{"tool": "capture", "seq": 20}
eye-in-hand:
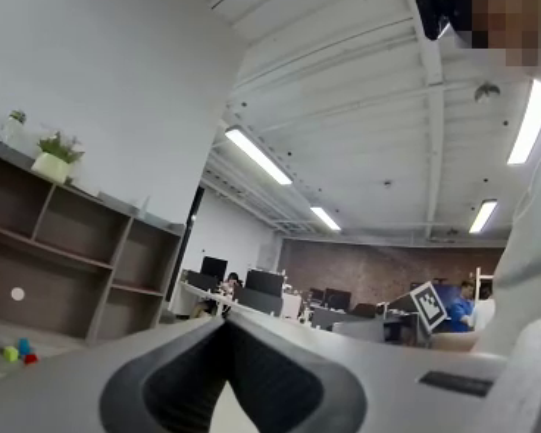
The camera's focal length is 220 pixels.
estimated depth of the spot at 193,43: 1.1 metres
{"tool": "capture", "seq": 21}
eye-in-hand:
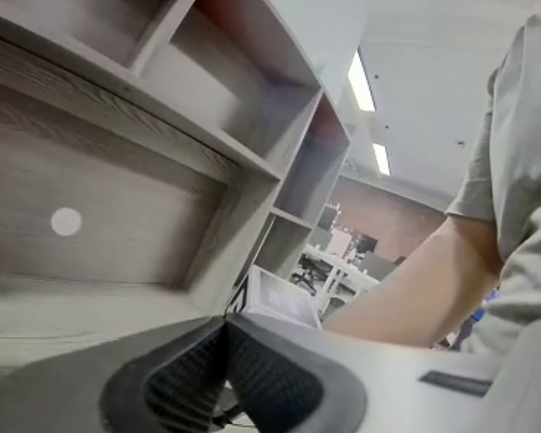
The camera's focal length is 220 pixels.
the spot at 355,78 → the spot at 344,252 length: 1.9 metres
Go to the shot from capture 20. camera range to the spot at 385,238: 5.0 metres
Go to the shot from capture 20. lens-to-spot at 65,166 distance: 0.5 metres
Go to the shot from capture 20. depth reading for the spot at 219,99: 1.3 metres
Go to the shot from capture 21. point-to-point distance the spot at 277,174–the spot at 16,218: 0.5 metres
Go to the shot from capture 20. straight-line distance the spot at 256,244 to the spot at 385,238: 2.9 metres
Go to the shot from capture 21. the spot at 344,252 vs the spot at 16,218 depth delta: 2.5 metres
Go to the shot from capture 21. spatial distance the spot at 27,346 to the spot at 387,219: 5.5 metres
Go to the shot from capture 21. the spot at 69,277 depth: 0.3 metres
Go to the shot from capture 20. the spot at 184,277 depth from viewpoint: 3.6 metres
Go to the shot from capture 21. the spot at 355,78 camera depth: 2.0 metres
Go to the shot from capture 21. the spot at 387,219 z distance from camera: 4.9 metres
